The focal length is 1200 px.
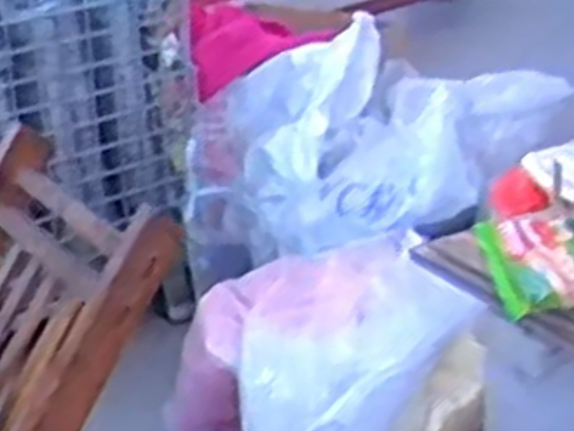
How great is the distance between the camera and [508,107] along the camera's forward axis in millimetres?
1960

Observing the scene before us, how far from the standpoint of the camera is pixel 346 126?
6.371 feet

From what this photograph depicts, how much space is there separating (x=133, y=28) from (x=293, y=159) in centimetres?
33.8

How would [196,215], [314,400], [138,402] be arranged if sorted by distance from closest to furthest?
[314,400] < [138,402] < [196,215]

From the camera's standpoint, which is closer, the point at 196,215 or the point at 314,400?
the point at 314,400

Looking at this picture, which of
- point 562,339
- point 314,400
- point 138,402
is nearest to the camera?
point 562,339

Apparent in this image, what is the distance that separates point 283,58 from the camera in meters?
2.033

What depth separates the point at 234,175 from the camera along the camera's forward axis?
2.016m

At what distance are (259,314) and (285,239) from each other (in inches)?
11.42

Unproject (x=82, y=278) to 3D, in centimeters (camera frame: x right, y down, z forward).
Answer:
(-19.9, 6.1, 115.9)

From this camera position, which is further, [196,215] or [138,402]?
[196,215]

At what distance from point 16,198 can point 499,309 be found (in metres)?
0.531

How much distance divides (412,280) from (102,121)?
2.017 feet

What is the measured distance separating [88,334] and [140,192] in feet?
3.028

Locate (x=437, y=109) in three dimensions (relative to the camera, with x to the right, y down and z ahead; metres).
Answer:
(0.219, -0.155, 1.783)

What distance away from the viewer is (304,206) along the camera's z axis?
1906 mm

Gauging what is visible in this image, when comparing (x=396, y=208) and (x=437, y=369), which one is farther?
(x=396, y=208)

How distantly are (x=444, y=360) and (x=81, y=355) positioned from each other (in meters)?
0.622

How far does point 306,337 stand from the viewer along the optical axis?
161.9cm

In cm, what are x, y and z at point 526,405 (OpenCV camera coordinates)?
(25.1, 20.1, 127.9)

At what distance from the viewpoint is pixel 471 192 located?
1.761 m

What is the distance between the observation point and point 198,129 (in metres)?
1.992

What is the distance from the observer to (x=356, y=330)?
63.00 inches
